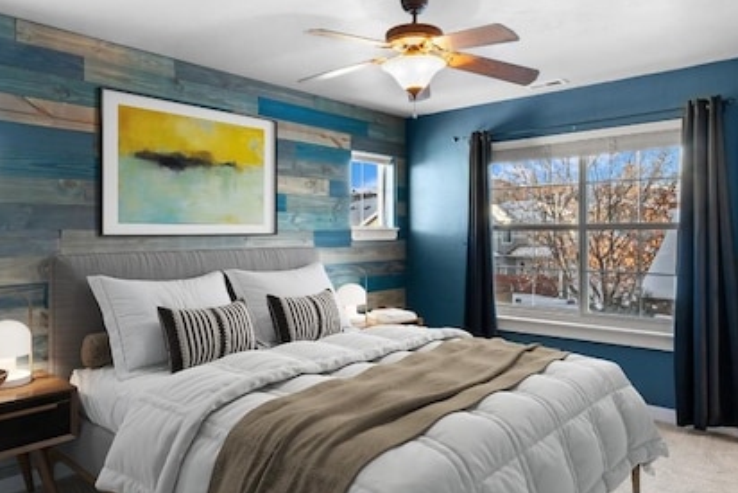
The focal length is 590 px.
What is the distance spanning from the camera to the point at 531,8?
2979 millimetres

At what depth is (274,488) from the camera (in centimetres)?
177

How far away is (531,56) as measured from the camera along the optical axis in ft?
12.2

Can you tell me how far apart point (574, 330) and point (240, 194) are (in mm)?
2713

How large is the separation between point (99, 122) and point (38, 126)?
0.34m

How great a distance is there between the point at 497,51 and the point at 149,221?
7.78 feet

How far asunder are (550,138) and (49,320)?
3690 millimetres

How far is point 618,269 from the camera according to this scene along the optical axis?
14.7 feet

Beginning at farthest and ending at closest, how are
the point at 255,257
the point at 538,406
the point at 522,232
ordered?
the point at 522,232 → the point at 255,257 → the point at 538,406

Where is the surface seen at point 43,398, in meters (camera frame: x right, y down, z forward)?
(-1.46, 0.68, 2.67)

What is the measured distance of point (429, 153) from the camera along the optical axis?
215 inches

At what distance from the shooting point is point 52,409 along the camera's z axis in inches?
107

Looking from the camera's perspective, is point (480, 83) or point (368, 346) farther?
point (480, 83)

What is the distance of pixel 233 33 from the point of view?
334cm

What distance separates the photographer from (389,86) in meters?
4.44

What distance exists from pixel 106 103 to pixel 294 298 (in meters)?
1.57

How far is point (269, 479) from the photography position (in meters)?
1.80

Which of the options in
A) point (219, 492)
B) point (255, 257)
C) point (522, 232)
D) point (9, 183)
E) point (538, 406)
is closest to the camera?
point (219, 492)

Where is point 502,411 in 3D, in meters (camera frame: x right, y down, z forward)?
(0.49, 0.60, 2.16)

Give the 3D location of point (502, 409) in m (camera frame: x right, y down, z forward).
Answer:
(0.49, 0.60, 2.17)

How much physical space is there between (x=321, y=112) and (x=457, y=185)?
4.51ft

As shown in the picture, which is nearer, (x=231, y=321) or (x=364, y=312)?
(x=231, y=321)
